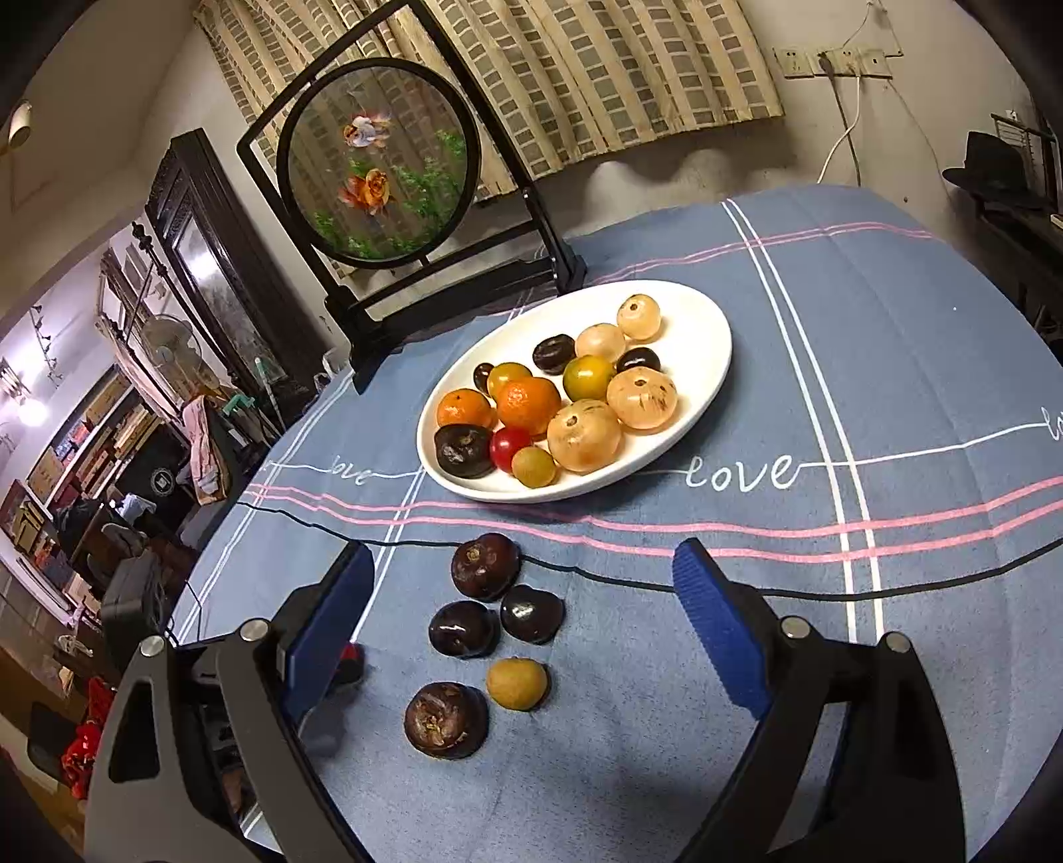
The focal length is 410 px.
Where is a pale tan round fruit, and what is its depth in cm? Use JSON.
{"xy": [584, 433], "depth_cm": 23.5}
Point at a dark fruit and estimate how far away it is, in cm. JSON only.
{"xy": [485, 564], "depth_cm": 21.6}
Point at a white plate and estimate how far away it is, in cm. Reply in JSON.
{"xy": [691, 346], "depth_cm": 28.3}
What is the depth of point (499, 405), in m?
0.29
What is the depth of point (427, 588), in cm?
24.7
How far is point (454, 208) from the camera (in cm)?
43.8
